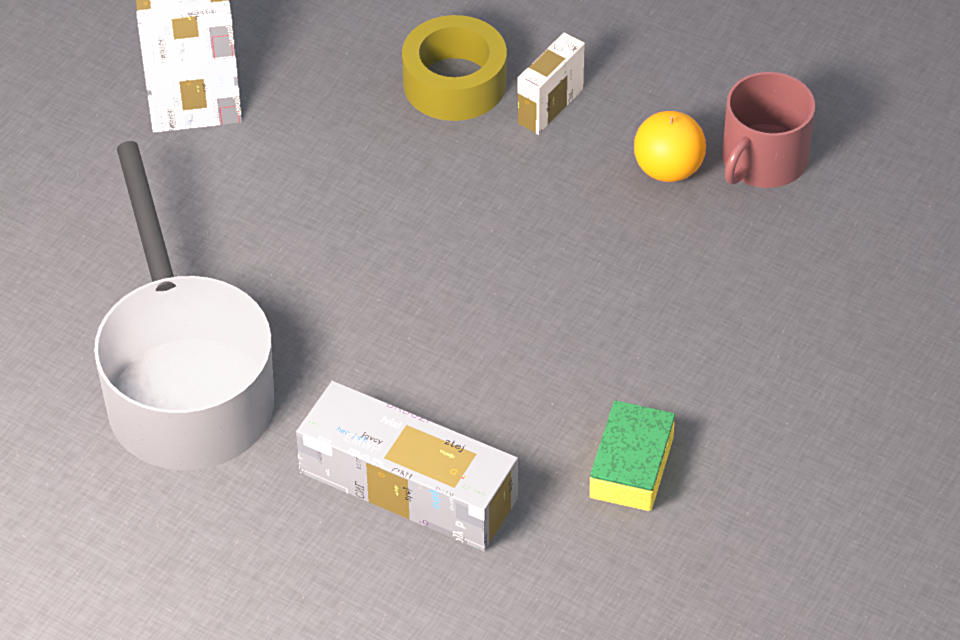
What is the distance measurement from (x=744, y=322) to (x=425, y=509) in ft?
1.338

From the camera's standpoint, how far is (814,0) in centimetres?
321.3

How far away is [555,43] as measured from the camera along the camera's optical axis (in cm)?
307.2

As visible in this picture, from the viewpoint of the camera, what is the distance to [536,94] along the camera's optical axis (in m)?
3.040

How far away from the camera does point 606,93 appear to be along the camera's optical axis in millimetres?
3124

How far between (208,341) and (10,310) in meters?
0.210

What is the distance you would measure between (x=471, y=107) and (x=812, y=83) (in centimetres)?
37.4

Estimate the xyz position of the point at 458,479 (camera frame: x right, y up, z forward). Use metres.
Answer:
(-0.020, -0.150, 2.711)

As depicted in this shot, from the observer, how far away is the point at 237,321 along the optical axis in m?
2.862

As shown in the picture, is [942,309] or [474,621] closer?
[474,621]

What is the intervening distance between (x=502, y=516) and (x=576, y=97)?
1.872 feet

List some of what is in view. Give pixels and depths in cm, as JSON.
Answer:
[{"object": "mug", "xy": [767, 130], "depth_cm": 308.2}]

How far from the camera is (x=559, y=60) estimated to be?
3.055 m

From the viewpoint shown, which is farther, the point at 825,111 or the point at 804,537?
the point at 825,111

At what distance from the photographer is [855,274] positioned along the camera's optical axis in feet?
9.704

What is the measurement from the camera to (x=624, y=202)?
3.023 metres

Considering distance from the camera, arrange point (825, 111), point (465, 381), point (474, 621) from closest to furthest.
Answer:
1. point (474, 621)
2. point (465, 381)
3. point (825, 111)

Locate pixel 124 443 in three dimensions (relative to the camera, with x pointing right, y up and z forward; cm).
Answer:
(-34.7, -12.1, 281.5)
